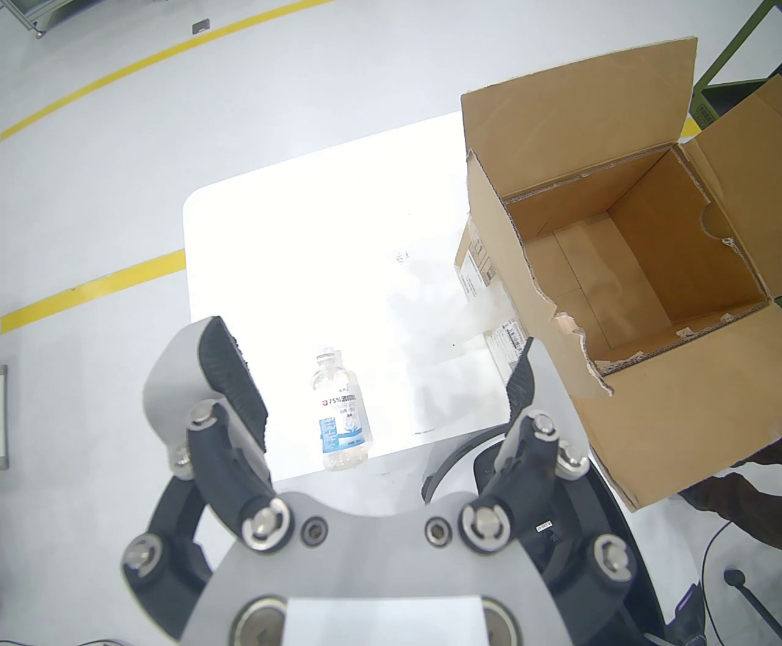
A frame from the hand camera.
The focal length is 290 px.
[request] A puck slides from the box at (633, 249) horizontally toward the left border of the image. Will it go over the image's central vertical line?
[reply] yes
[request] If this photo were rotated 180 degrees, which side would the box at (633, 249) be on, left or right?
[reply] left
